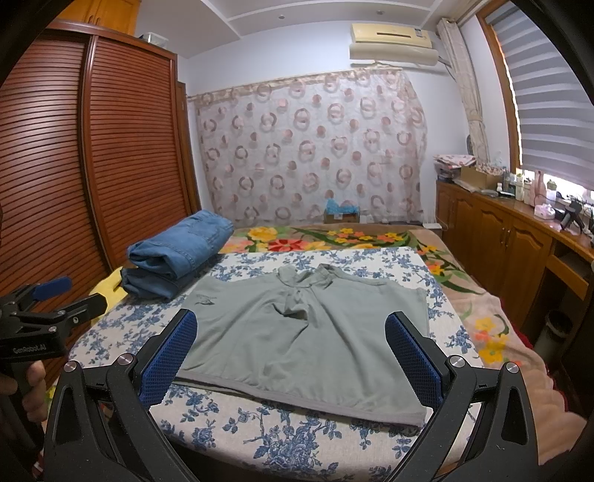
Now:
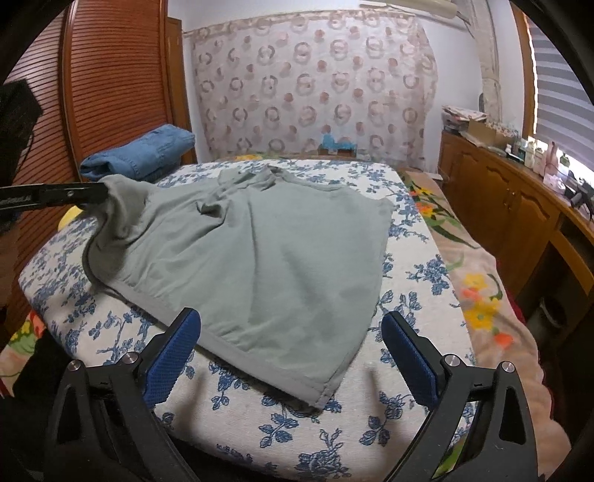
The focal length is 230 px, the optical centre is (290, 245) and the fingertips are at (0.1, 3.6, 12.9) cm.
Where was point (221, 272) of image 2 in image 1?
[330, 366]
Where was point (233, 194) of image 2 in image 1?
[302, 294]
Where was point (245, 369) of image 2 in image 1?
[375, 419]
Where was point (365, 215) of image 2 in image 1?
[409, 305]
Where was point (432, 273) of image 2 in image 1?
[460, 340]
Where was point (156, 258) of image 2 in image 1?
[268, 361]
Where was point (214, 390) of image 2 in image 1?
[359, 439]
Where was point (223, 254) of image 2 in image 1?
[324, 352]
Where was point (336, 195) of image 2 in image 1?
[384, 290]
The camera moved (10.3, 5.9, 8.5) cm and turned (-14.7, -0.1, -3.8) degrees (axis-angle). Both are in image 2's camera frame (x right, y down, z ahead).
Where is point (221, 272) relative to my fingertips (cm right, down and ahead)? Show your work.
Match in image 1: (330, 366)
Lens distortion: too large to triangulate
Depth by eye ~ 19.7 cm
Right of the camera ~ -6.1 cm
Down from the camera ~ 2.4 cm
From the fingertips = (right, down, depth) - fingertips = (-6.1, 2.4, 19.7) - (0.1, 3.6, 12.9) = (-6.2, -1.2, 6.8) cm
Between the fingers? no
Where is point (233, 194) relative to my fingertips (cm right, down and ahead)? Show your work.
Match in image 1: (302, 294)
Lens distortion: small
Corrected for the turn = (302, 294) rotated by (14.7, 0.1, 3.8) degrees = (301, 235)
Disparity in x = 301 - 233 = 68 px
Pixels from centre = 301 - 290 = 11 px
Depth = (focal length * move right - pixels from centre * move ahead) / disparity = (230 * 10.3 - 11 * 8.5) / 68 = (2369 - 93.5) / 68 = 2275.5 / 68 = 33.5 cm
Right of the camera ~ -8.7 cm
Down from the camera ~ -7.8 cm
From the fingertips = (right, down, depth) - fingertips = (-8.7, -7.8, 33.5) - (0.1, 3.6, 12.9) = (-8.8, -11.4, 20.6) cm
Between the fingers? no
